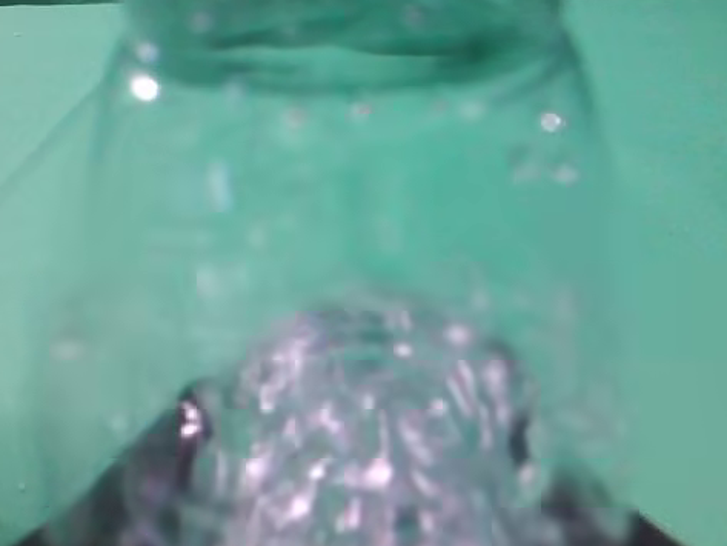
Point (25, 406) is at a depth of 23.3 cm.
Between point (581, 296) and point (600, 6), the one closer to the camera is point (581, 296).
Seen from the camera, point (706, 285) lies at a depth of 23.5 cm.
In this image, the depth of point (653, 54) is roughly 34.8 cm.
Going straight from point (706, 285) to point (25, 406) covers 21.1 cm.
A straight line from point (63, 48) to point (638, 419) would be 38.3 cm long.
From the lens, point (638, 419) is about 20.5 cm away.
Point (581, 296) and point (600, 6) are 21.8 cm apart.
